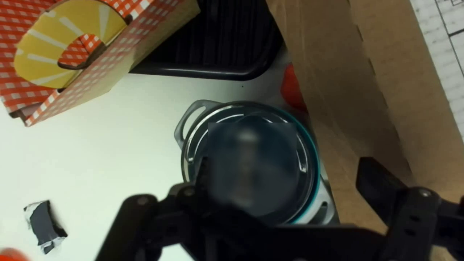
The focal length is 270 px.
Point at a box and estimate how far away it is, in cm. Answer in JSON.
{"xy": [362, 108], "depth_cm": 17.0}
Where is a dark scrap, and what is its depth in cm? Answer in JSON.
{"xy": [45, 224], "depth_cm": 38.7}
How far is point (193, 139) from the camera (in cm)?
23.7
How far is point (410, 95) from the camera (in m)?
0.152
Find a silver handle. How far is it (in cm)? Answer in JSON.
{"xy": [184, 118], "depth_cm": 23.3}
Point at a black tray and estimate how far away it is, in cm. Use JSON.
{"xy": [224, 40], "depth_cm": 28.2}
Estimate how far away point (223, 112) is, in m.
0.228
